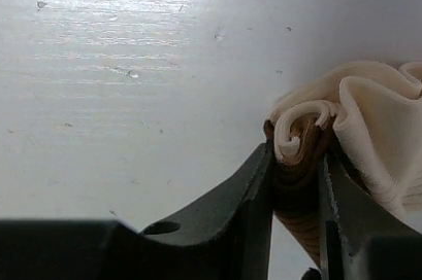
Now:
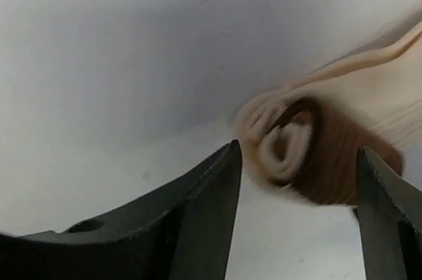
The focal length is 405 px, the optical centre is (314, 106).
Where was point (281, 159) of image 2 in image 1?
moved
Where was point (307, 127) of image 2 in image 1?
moved
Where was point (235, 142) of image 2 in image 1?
on the gripper
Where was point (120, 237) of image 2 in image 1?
on the gripper
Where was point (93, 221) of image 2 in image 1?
on the gripper
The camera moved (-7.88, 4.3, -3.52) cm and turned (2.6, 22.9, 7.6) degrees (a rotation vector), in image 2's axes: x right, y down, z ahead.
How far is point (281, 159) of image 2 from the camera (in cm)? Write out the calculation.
Match in image 1: it moved, so can't triangulate
Estimated depth ≈ 17.6 cm
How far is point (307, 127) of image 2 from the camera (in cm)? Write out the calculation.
Match in image 1: it moved, so can't triangulate
Estimated depth ≈ 17.5 cm
